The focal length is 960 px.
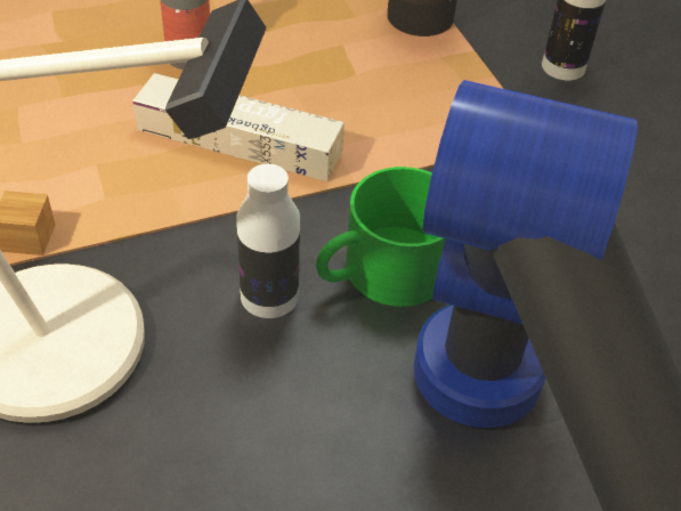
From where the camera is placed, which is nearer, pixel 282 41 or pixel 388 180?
pixel 388 180

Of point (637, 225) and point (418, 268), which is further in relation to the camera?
point (637, 225)

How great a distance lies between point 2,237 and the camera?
81.0cm

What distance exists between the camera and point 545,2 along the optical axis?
3.679ft

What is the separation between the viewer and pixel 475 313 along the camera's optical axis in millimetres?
669

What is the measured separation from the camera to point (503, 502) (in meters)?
0.691

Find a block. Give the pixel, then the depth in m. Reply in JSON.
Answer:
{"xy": [23, 222], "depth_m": 0.797}

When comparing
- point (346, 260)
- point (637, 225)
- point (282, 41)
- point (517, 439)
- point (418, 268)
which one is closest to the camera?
point (517, 439)

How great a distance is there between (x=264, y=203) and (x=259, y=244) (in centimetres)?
3.7

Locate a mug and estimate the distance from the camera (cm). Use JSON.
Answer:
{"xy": [378, 258], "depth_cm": 77.1}

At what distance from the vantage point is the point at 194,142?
3.020 feet

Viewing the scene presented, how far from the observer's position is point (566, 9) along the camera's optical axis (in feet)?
3.177

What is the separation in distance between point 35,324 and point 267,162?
0.276 metres

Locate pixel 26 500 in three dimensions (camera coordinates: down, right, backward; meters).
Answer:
(0.173, -0.222, -0.675)

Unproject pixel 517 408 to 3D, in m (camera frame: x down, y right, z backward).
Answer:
(0.115, 0.132, -0.717)

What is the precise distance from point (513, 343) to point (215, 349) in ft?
0.787

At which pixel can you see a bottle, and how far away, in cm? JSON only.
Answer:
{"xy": [268, 244], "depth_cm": 72.5}

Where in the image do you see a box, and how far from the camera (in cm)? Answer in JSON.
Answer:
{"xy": [251, 131], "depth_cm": 88.6}

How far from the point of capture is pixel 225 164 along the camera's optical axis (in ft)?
2.983

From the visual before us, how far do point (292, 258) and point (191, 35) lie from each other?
0.335 metres

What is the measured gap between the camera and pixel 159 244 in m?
0.842
